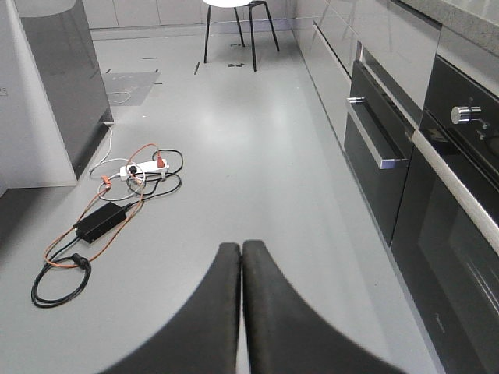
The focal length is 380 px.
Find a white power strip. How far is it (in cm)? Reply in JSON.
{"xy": [150, 167], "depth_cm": 178.7}
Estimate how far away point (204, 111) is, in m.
2.336
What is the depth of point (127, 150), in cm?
198.9
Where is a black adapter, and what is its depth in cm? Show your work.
Location: (110, 214)
Endpoints: (96, 210), (109, 229)
Apparent size = sqrt((109 - 96)**2 + (229 - 210)**2) = 23 px
Actual size ~ 9.3 cm
Depth = focal length * actual size / apparent size = 380 * 9.3 / 23 = 153.7 cm
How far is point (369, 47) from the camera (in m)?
1.272
